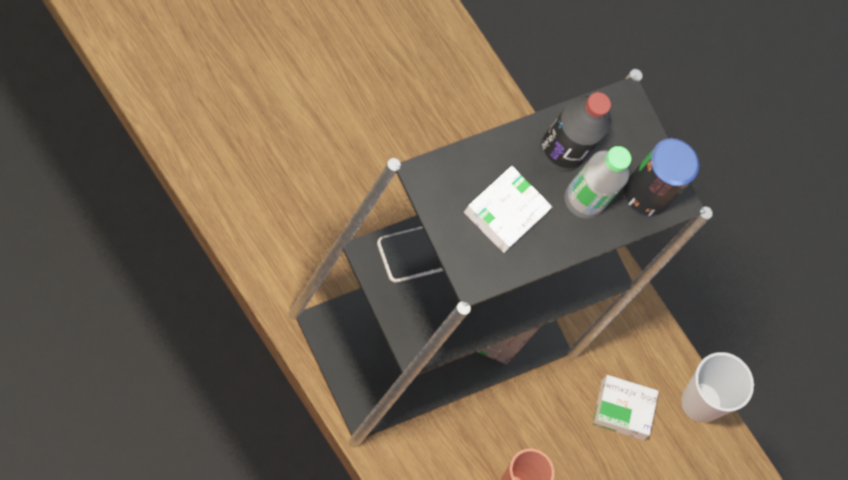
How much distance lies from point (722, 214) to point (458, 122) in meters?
0.944

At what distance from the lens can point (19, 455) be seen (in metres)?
5.183

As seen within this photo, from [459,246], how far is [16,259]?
1387 millimetres

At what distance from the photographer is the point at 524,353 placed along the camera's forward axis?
476.6cm

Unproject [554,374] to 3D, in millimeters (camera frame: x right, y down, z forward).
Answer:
(199, 205, 4774)

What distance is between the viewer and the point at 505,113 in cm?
490.8

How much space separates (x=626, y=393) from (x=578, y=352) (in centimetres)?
9.6

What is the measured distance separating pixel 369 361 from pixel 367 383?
35 millimetres

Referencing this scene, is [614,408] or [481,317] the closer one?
[481,317]

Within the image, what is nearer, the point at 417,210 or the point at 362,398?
the point at 417,210

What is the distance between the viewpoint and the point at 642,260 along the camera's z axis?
18.385ft

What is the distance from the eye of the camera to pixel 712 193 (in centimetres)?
568.7

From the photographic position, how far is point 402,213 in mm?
4803

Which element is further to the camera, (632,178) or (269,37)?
(269,37)

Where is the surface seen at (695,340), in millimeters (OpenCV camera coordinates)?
(483, 179, 5575)

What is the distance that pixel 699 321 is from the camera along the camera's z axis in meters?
5.590

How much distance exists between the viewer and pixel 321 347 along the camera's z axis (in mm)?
4685
